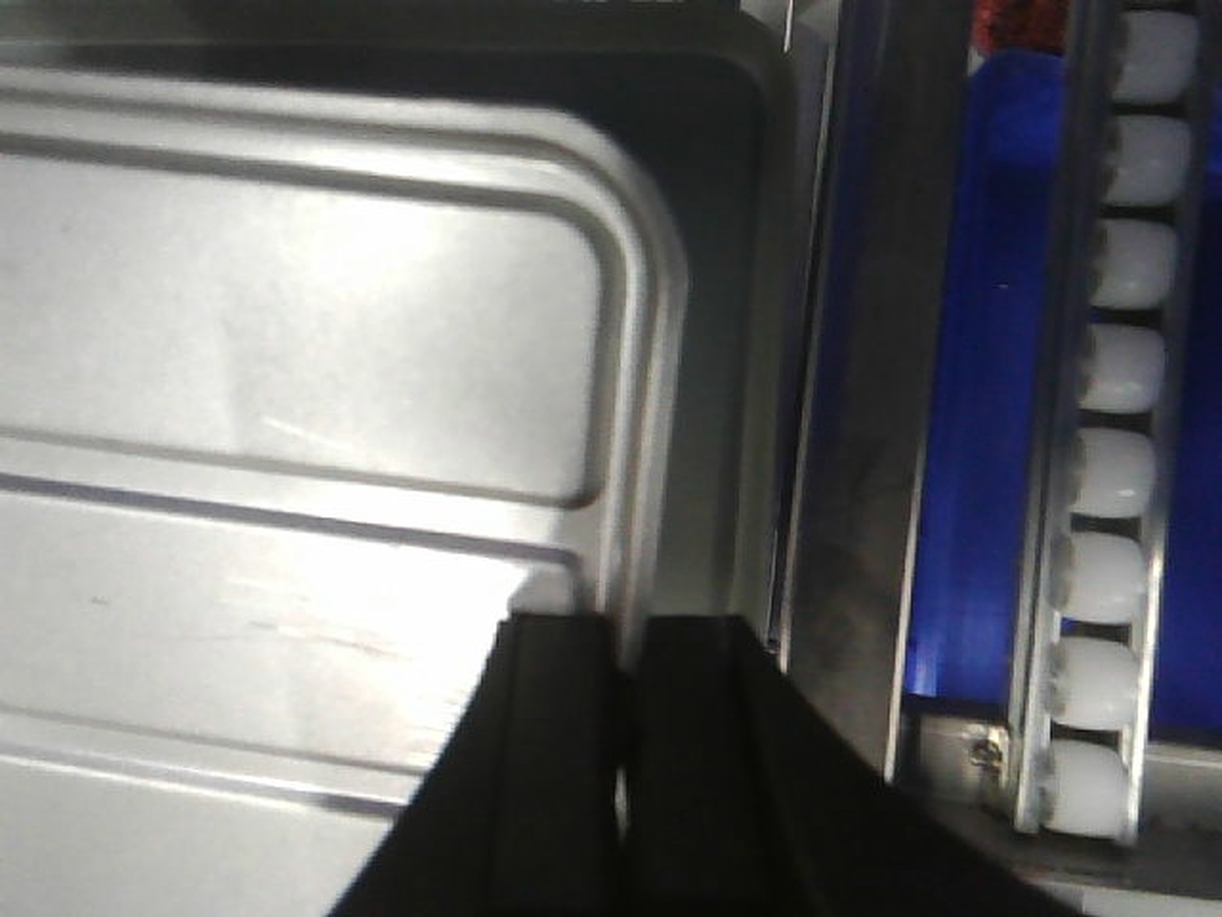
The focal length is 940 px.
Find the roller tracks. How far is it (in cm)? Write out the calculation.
Position in the image: (1117, 480)
Edge pixels: (1037, 411), (1175, 425)
Apparent size = sqrt((1175 - 1037)^2 + (425 - 411)^2) = 139 px
True size ≈ 4.1 cm
Distance from the camera = focal length * true size / apparent size = 940 * 4.1 / 139 = 27.7 cm
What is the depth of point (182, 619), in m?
0.136
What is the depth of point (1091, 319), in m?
0.301
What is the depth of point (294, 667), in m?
0.136
